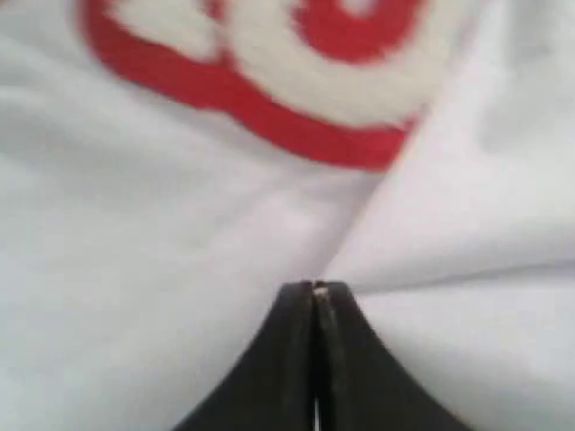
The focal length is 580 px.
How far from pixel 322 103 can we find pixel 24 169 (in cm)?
9.6

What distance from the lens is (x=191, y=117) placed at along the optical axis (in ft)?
0.59

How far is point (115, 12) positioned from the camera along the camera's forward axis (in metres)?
0.17

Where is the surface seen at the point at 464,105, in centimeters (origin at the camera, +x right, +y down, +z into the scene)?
(5.5, -3.4, 17.8)

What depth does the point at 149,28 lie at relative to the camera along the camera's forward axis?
17.3 centimetres

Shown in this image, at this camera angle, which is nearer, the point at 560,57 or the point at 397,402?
the point at 397,402

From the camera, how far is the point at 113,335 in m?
0.20

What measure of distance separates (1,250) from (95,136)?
0.05 meters

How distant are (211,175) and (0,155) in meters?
0.07

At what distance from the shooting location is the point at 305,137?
184 millimetres

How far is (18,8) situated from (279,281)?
0.12 meters

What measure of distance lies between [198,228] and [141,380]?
5.6 centimetres

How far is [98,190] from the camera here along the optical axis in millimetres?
189

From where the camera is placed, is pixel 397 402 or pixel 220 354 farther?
pixel 220 354

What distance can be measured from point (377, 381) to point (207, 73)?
0.12m

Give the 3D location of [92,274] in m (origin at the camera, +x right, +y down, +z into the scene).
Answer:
(-0.063, 0.019, 0.195)

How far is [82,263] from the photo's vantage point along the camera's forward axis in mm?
195

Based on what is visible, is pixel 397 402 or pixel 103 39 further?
pixel 103 39

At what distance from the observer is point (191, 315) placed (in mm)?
198

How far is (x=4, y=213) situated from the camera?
0.629ft

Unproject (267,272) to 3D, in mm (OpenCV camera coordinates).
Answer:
(-7, 19, 194)
